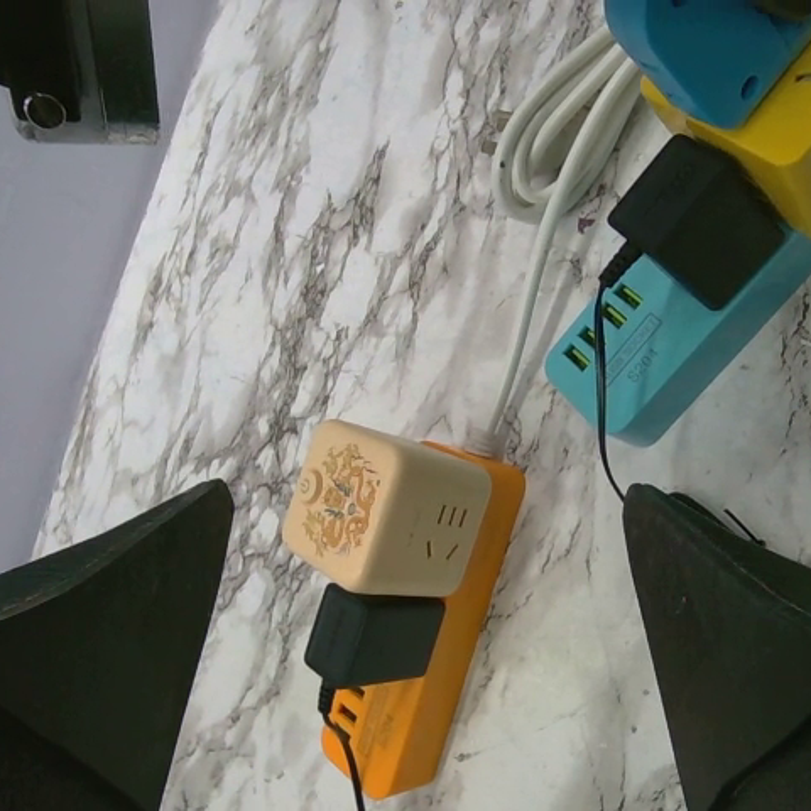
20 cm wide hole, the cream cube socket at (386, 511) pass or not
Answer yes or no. yes
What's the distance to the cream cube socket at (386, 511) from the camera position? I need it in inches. The depth is 9.4 in.
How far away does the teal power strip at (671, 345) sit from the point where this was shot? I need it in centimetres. Looks like 24.4 cm.
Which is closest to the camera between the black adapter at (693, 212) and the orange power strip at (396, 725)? Looks like the black adapter.
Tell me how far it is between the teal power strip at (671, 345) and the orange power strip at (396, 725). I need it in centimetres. It's about 20.0 cm.
